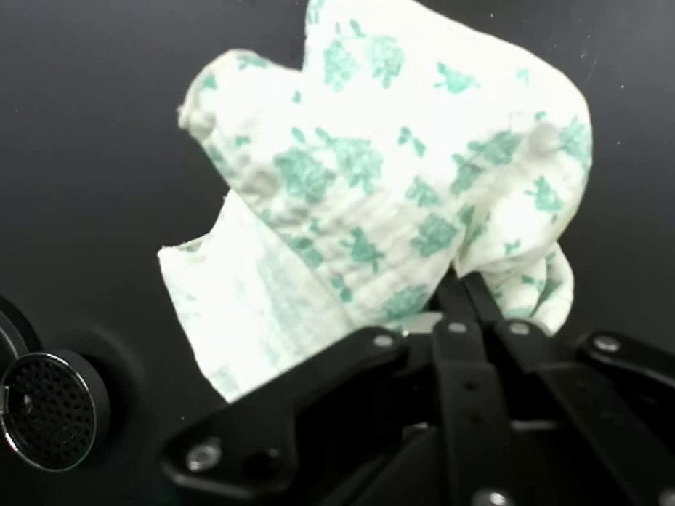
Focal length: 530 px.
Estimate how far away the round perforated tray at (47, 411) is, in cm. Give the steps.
Real size ≈ 9.0 cm
Opposite edges: (49, 352), (57, 471)
Size in the image = √((57 − 49)² + (471 − 352)²) = 119 px
Depth = focal length × real size ÷ size in the image = 530 × 9.0 ÷ 119 = 40.1 cm
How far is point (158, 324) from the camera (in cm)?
40.0
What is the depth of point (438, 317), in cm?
14.5
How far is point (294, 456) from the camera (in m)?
0.089
